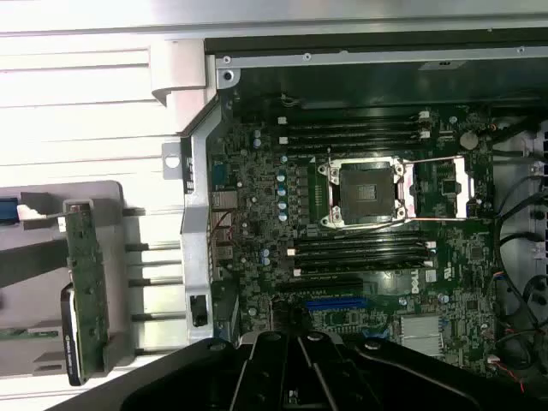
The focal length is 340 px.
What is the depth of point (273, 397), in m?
0.074
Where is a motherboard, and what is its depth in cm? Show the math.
Pixel: (353, 217)
Edge pixels: (350, 113), (352, 337)
Span in pixels = sqrt((352 - 350)^2 + (337 - 113)^2) = 224 px
Real span: about 24.1 cm
Distance from the camera = focal length * real span / span in pixels = 340 * 24.1 / 224 = 36.6 cm
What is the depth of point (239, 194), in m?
0.355
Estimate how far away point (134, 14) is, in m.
0.365
